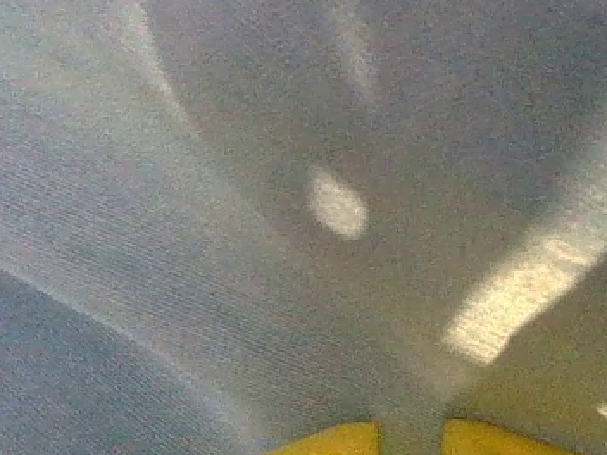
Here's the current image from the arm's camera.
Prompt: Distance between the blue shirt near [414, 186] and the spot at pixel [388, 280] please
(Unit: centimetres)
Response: 1.3 cm or so.

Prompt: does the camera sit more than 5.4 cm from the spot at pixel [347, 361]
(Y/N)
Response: Y.

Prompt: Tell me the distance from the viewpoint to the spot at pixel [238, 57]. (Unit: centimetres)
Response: About 8.3 cm from the camera.

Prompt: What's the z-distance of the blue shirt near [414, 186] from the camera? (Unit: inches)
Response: I'd say 3.2 in.

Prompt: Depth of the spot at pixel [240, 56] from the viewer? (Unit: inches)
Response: 3.3 in or so.

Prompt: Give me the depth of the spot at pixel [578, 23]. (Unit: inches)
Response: Around 2.5 in.

